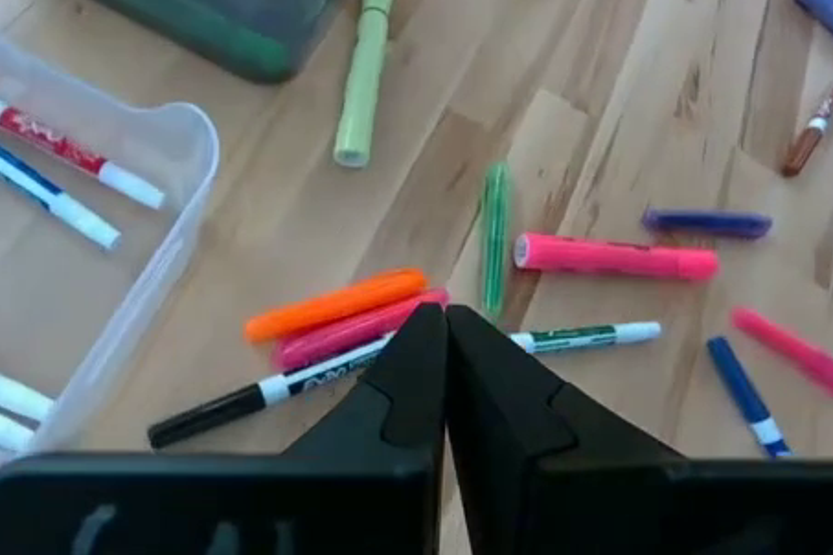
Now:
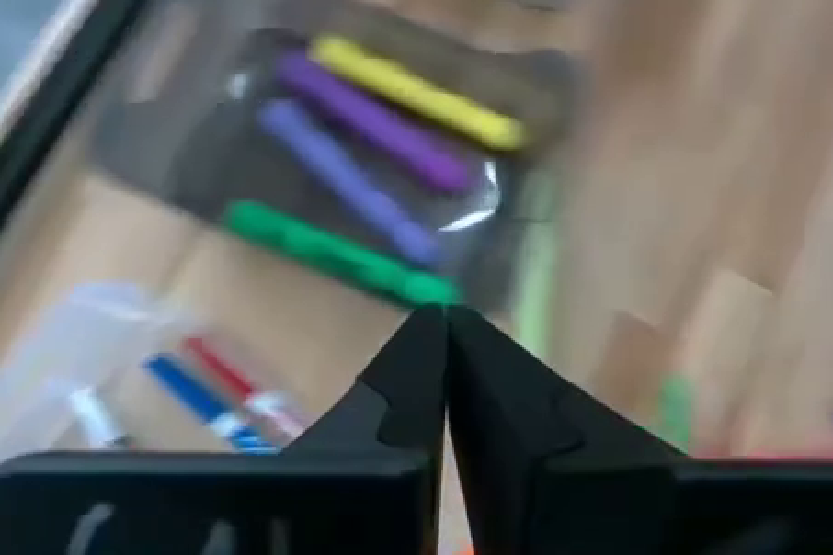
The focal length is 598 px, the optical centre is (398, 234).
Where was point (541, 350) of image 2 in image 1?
[369, 117]
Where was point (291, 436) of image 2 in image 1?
[80, 170]
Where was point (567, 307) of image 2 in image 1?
[398, 97]
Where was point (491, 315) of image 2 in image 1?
[322, 91]
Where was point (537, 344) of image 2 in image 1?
[365, 110]
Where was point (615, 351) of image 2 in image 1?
[443, 141]
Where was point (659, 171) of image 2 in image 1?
[488, 5]
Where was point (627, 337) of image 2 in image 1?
[456, 131]
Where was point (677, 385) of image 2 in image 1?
[502, 177]
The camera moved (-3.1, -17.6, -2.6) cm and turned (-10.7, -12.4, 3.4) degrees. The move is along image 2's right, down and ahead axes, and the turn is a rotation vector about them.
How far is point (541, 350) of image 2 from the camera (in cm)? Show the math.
Match in image 1: (369, 117)
Lens distortion: small
Without the rotation = (369, 117) rotated by (10.7, 12.4, -3.4) degrees = (491, -9)
Shift in y = -9 − 350 = -359 px
Pixels from centre = -9 − 234 = -243 px
Depth = (focal length × move down − pixels from centre × move ahead) ÷ shift = (598 × (-17.6) − (-243) × (-2.6)) ÷ (-359) = (-10524.8 − 631.8) ÷ (-359) = -11156.6 ÷ (-359) = 31.1 cm
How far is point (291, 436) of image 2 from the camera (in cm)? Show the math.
Match in image 1: (80, 170)
Lens distortion: small
Without the rotation = (80, 170) rotated by (10.7, 12.4, -3.4) degrees = (217, 78)
Shift in y = 78 − 436 = -358 px
Pixels from centre = 78 − 234 = -156 px
Depth = (focal length × move down − pixels from centre × move ahead) ÷ shift = (598 × (-17.6) − (-156) × (-2.6)) ÷ (-358) = (-10524.8 − 405.6) ÷ (-358) = -10930.4 ÷ (-358) = 30.5 cm
